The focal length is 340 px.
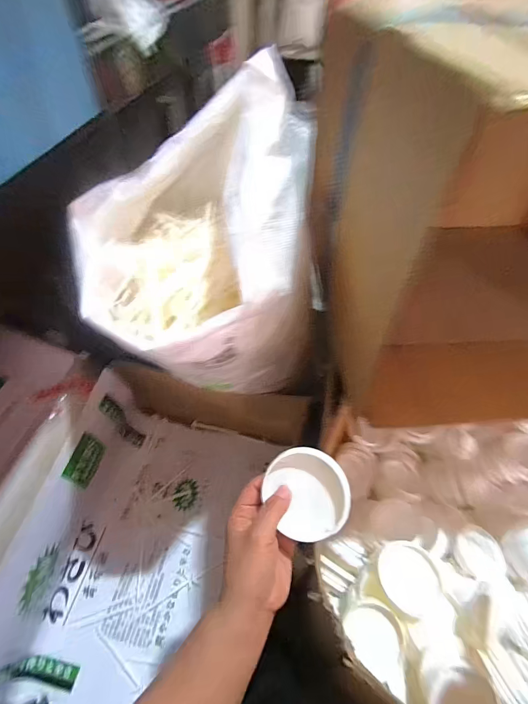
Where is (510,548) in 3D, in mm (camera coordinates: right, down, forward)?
(361, 288, 495)

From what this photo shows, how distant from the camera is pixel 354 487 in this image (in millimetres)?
586

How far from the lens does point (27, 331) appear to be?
592 millimetres

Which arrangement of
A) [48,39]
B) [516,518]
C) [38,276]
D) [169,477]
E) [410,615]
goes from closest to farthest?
[48,39], [410,615], [516,518], [38,276], [169,477]

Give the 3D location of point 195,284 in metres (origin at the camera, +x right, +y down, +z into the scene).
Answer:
(-0.094, -0.093, 0.463)

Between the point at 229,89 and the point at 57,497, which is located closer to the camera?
the point at 229,89

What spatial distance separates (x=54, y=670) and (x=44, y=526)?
270 millimetres

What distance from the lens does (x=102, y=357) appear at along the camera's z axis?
0.695 m

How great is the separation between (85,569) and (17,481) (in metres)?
0.273

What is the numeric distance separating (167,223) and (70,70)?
0.195m

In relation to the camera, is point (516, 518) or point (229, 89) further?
point (516, 518)

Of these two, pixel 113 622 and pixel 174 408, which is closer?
pixel 113 622

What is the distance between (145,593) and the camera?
2.203ft

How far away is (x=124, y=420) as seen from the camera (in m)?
0.797

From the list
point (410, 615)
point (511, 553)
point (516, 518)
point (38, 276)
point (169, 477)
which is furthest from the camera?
point (169, 477)

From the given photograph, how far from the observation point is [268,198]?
396 millimetres

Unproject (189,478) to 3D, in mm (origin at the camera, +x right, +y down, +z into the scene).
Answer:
(-176, 300, 801)

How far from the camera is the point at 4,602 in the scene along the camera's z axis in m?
0.508

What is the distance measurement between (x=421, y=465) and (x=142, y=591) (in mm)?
593

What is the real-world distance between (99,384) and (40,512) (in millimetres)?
237

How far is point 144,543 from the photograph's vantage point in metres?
0.719

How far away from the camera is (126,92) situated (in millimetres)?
626

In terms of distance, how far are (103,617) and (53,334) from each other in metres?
0.544
